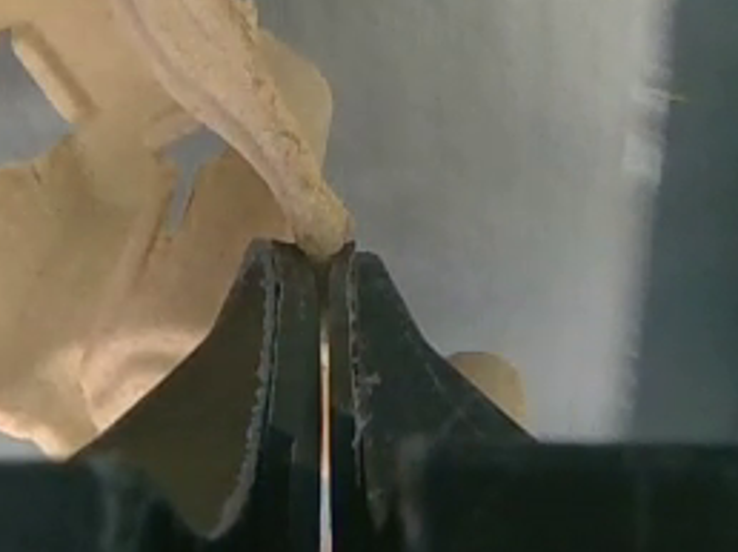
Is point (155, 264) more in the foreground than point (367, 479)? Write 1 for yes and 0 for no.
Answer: 0
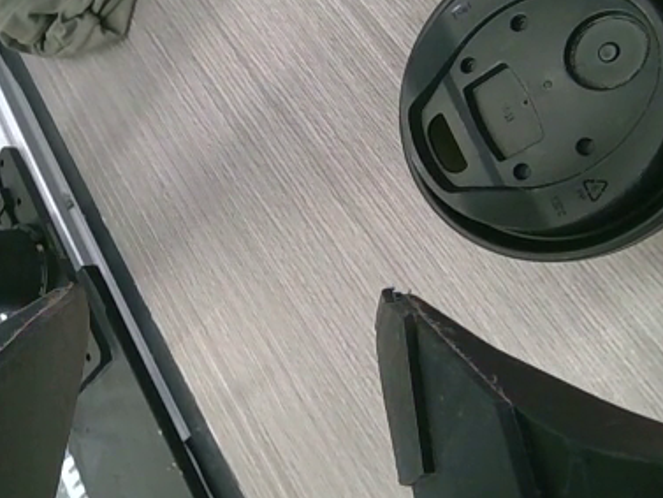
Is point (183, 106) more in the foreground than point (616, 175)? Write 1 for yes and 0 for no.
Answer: 0
